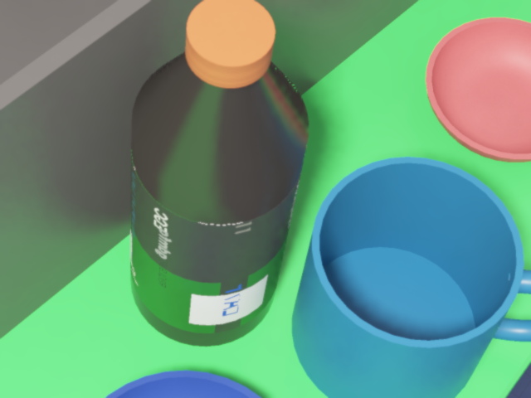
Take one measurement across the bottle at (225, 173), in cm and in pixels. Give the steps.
Physical span ≈ 6.5 cm
Opposite edges: (131, 172), (301, 174)
Span in the image = √((301 - 131)² + (174 - 172)²) = 170 px
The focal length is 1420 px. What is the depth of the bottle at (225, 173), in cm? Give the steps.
Distance from the camera = focal length × physical span / span in the image = 1420 × 6.5 / 170 = 54.3 cm
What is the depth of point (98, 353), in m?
0.629
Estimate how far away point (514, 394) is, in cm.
157.6
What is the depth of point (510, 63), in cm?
71.8
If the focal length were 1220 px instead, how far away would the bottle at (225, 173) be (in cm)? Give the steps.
Distance from the camera = focal length × physical span / span in the image = 1220 × 6.5 / 170 = 46.6 cm
